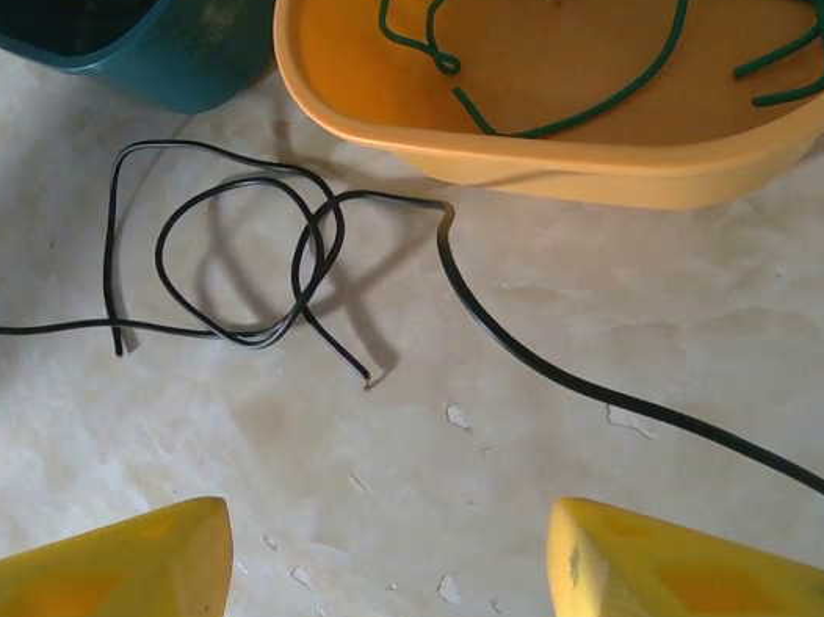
(1) Poking the orange bin at pixel (686, 126) so it moves away from the image's vertical centre line: left or right side?
Solution: left
(2) To find the dark teal bin at pixel (140, 35) in a copy of this photo flipped top-to-bottom, should you look on the left or right?
Solution: left
